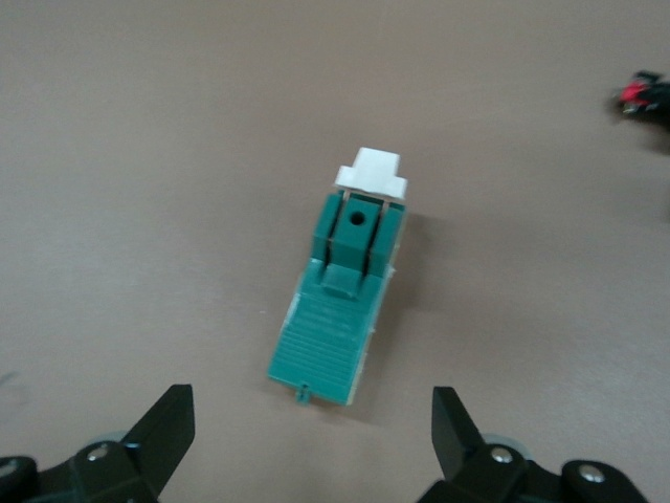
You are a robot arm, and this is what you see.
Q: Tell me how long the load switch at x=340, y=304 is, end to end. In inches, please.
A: 5.5 inches
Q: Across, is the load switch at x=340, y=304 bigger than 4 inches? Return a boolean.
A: False
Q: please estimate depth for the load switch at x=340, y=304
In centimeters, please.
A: 21.3 centimeters
